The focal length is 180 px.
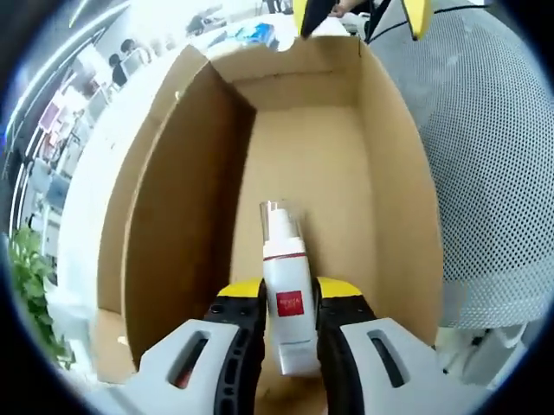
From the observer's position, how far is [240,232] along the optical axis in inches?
6.30

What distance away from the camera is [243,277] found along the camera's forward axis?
145 mm

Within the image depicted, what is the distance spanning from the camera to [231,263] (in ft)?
0.496

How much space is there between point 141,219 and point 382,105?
0.582ft

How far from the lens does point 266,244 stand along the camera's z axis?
12.2cm

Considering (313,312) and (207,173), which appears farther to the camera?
(207,173)

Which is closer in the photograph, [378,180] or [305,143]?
[378,180]

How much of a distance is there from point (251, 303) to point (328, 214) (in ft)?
0.320

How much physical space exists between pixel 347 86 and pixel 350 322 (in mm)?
202

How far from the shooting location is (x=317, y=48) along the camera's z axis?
0.403ft

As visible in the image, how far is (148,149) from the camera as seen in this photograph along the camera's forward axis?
209mm

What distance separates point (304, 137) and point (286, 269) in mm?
134

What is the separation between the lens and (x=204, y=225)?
15.1cm

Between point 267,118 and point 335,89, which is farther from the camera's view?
point 267,118

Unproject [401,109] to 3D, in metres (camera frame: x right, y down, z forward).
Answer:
(0.063, -0.049, 0.075)

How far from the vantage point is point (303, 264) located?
11.0 centimetres

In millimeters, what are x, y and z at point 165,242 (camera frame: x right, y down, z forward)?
(-84, 29, 108)
